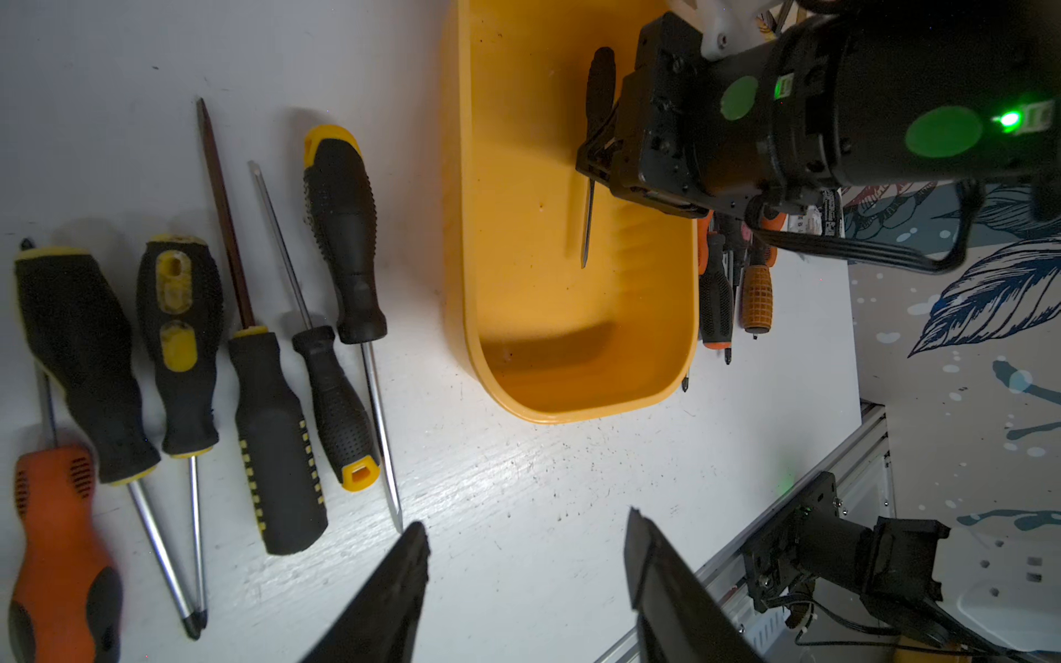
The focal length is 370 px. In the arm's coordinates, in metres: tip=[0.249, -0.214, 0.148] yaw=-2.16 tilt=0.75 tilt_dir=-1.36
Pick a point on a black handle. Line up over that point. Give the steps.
Black handle: at (344, 424)
Spot straight below the gripper: (398, 432)
Offset right in the image: about -0.030 m
Offset up in the image: about 0.011 m
Image right, in the arm's axes = (cos(yaw), sin(yaw)) = (cos(-2.16), sin(-2.16)) = (-0.556, -0.831)
Image up, in the arm's axes = (-sin(yaw), cos(yaw)) = (0.831, -0.556)
Move = offset right * image right + offset up * image up = -0.030 * (-0.556, -0.831) + 0.011 * (0.831, -0.556) = (0.026, 0.019) m
New position = tip + move = (0.249, -0.214) + (0.026, 0.019) = (0.275, -0.195) m
Length of the move = sqrt(0.026^2 + 0.019^2) = 0.032 m
Lined up to begin with (within 0.02 m)? 0.032 >= 0.02, so no
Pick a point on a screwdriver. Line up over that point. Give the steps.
Screwdriver: at (270, 422)
Spot straight below the gripper: (398, 432)
Offset right in the image: about -0.058 m
Offset up in the image: about 0.015 m
Image right, in the arm's axes = (cos(yaw), sin(yaw)) = (cos(-2.16), sin(-2.16)) = (-0.556, -0.831)
Image up, in the arm's axes = (-sin(yaw), cos(yaw)) = (0.831, -0.556)
Move = offset right * image right + offset up * image up = -0.058 * (-0.556, -0.831) + 0.015 * (0.831, -0.556) = (0.045, 0.040) m
New position = tip + move = (0.249, -0.214) + (0.045, 0.040) = (0.294, -0.174) m
Length of the move = sqrt(0.045^2 + 0.040^2) = 0.060 m
Lined up to begin with (within 0.02 m)? 0.060 >= 0.02, so no
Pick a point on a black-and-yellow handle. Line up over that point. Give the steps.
Black-and-yellow handle: at (178, 284)
Spot straight below the gripper: (398, 432)
Offset right in the image: about -0.089 m
Offset up in the image: about 0.068 m
Image right, in the arm's axes = (cos(yaw), sin(yaw)) = (cos(-2.16), sin(-2.16)) = (-0.556, -0.831)
Image up, in the arm's axes = (-sin(yaw), cos(yaw)) = (0.831, -0.556)
Move = offset right * image right + offset up * image up = -0.089 * (-0.556, -0.831) + 0.068 * (0.831, -0.556) = (0.106, 0.036) m
New position = tip + move = (0.249, -0.214) + (0.106, 0.036) = (0.355, -0.178) m
Length of the move = sqrt(0.106^2 + 0.036^2) = 0.112 m
Lined up to begin with (within 0.02 m)? 0.112 >= 0.02, so no
